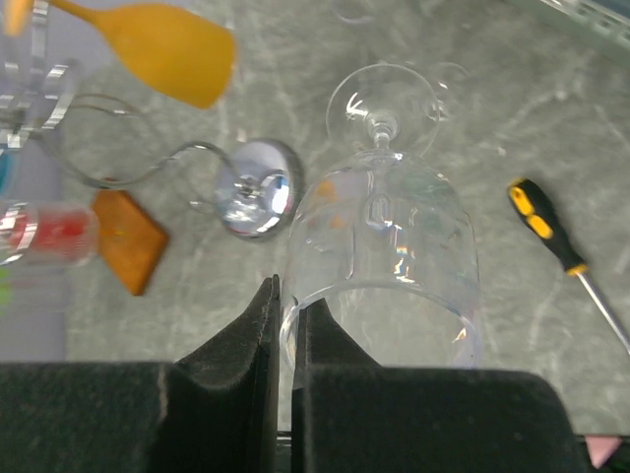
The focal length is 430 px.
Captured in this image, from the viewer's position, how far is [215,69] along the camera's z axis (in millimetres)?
391

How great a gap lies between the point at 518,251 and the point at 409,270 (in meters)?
0.356

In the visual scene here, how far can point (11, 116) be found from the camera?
0.333 metres

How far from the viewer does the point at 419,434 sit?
30mm

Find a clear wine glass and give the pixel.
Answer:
(381,227)

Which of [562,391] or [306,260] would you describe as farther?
[562,391]

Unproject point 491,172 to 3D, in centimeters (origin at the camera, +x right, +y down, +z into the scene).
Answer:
(18.6, -6.7, 45.0)

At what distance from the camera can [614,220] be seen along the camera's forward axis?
0.391m

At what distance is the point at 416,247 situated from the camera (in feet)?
0.422

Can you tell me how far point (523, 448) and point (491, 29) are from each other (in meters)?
0.527

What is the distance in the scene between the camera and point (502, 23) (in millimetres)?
458

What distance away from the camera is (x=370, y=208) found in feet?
0.449

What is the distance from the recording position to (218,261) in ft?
2.109

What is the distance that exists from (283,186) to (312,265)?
1.474 ft

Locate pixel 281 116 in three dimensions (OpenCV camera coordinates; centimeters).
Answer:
(-4.8, -16.9, 60.4)

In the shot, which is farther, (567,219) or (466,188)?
(466,188)

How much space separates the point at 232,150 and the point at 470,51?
0.352m

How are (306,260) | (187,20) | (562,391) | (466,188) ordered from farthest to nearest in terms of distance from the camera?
1. (466,188)
2. (562,391)
3. (187,20)
4. (306,260)
